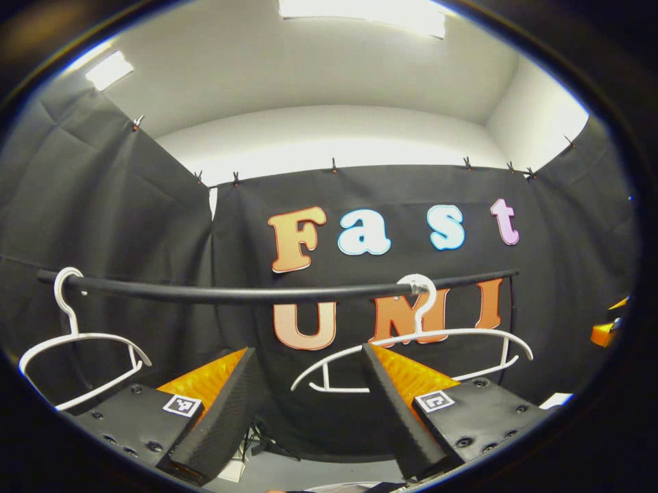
**Question:** I want to know how far pixel (x=216, y=266) is from pixel (x=444, y=203). [centimeters] Return JSON.
**Answer:** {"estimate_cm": 112.7}

**Question:** Estimate, in the real 3D scene, the distance from pixel (x=262, y=394) to pixel (x=300, y=318). [centimeters] Return JSON.
**Answer:** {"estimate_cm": 51.6}

**Question:** Give me the depth of pixel (x=216, y=266). [centimeters] Return JSON.
**Answer:** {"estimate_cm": 91.8}

**Question:** Which has the larger distance to the camera, pixel (x=300, y=318) or pixel (x=441, y=169)? Return JSON.
**Answer:** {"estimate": "pixel (x=441, y=169)"}

**Question:** For this image, determine the depth of pixel (x=444, y=203). [centimeters] Return JSON.
**Answer:** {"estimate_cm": 92.9}

**Question:** What's the as-the-crow-flies distance from pixel (x=441, y=169) to pixel (x=171, y=231)? [centimeters] Return JSON.
**Answer:** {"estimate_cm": 131.7}

**Question:** please estimate depth for pixel (x=262, y=394)
[centimeters] Return JSON.
**Answer:** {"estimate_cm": 79.2}

**Question:** What is the depth value of pixel (x=447, y=309)? [centimeters] Return JSON.
**Answer:** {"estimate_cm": 78.1}

